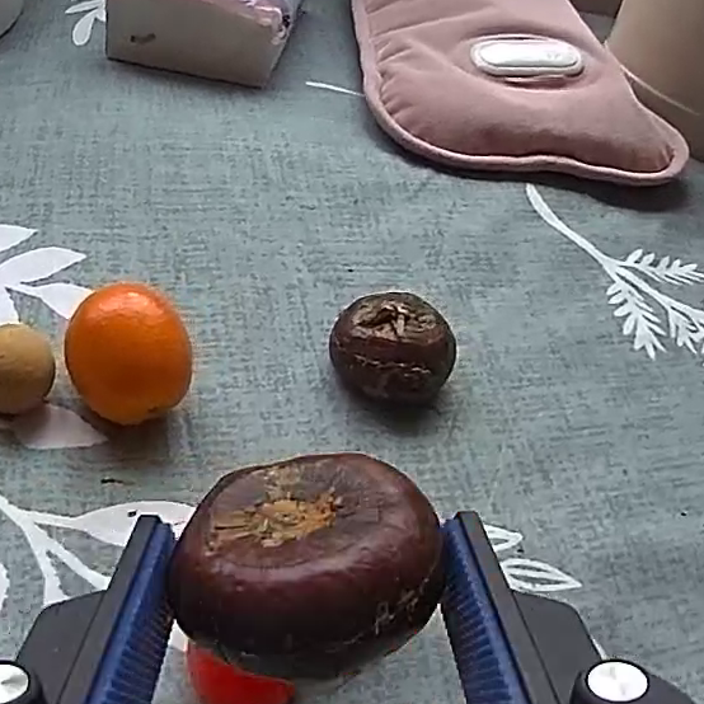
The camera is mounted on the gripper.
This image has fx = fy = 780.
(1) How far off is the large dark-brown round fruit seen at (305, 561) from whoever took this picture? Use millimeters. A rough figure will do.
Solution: ~100 millimeters.
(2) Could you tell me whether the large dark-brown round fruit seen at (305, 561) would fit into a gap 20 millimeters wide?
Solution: No.
